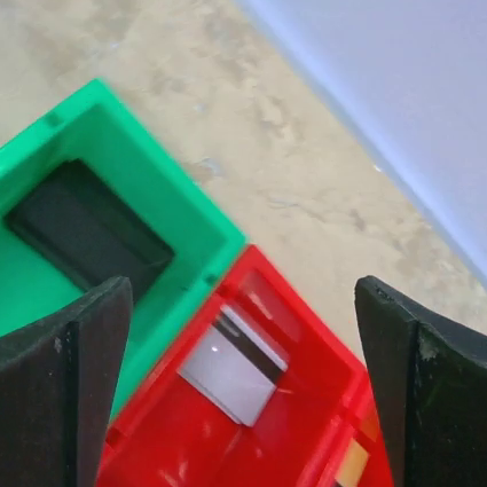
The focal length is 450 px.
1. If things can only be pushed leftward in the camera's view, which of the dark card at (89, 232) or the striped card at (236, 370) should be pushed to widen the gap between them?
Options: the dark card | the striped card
the dark card
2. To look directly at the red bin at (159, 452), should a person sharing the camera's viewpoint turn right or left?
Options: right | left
left
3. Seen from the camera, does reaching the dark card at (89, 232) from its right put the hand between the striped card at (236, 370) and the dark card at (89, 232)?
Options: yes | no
yes
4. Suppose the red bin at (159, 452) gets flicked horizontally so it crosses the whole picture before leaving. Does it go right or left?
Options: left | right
right
